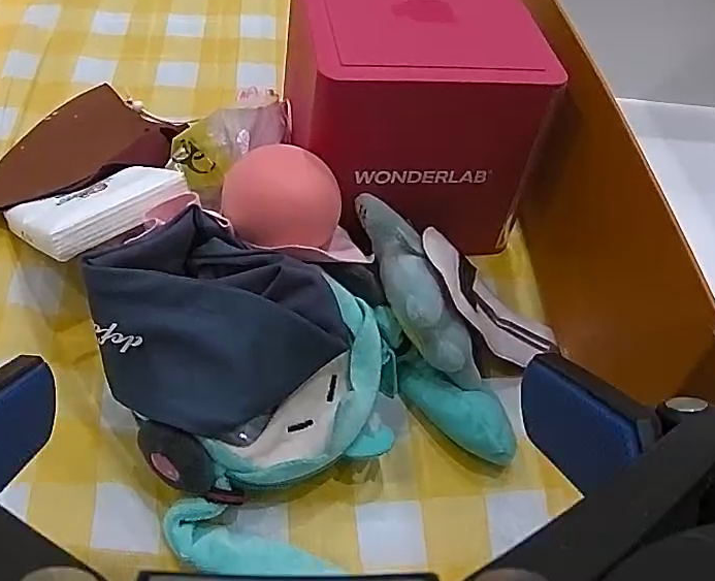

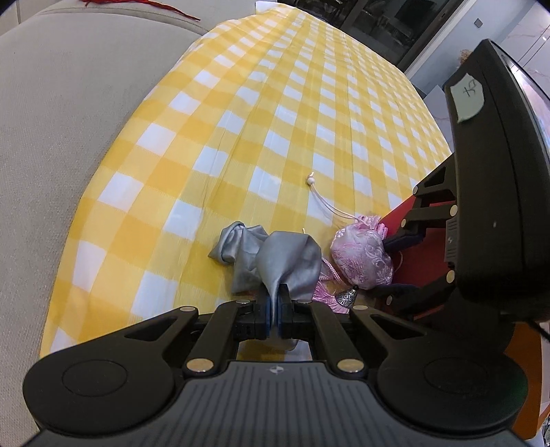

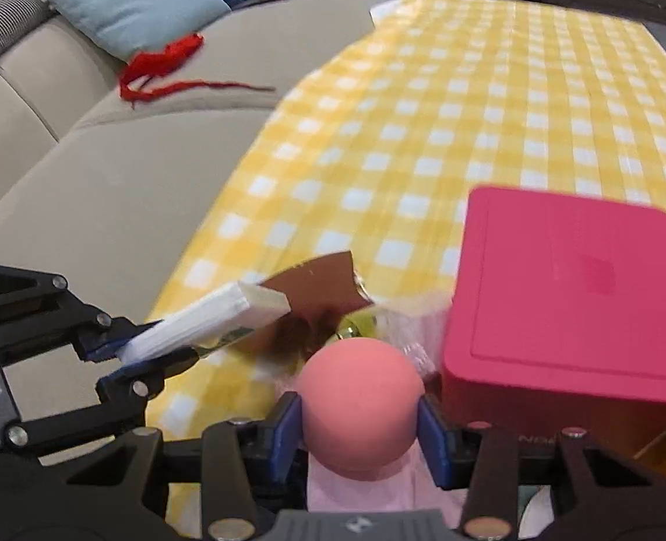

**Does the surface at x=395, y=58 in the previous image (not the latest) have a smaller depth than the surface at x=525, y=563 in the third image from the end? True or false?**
false

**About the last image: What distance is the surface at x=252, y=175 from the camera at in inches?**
approx. 18.3 inches

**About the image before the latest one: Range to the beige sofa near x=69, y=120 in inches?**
approx. 6.9 inches

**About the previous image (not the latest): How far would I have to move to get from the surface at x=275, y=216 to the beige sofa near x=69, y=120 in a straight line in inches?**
approx. 9.1 inches

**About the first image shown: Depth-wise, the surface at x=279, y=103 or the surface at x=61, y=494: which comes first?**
the surface at x=61, y=494

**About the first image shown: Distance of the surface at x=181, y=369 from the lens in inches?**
approx. 11.2 inches

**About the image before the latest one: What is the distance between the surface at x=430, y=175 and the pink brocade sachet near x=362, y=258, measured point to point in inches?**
approx. 3.2 inches

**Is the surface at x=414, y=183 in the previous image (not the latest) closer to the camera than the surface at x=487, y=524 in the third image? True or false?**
false

